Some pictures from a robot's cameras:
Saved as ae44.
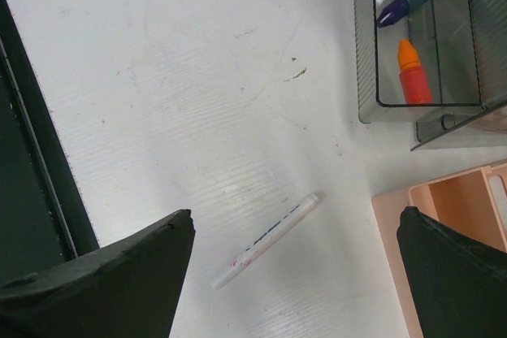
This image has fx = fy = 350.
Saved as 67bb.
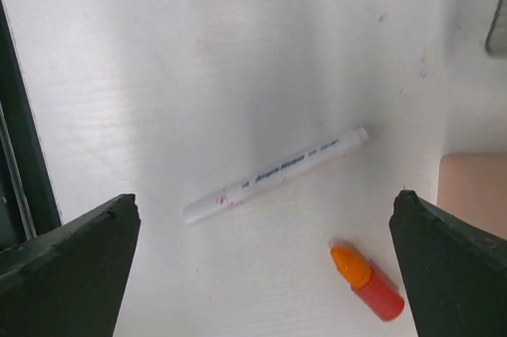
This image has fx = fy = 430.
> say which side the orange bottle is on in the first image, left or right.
right
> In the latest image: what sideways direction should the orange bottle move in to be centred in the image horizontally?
left
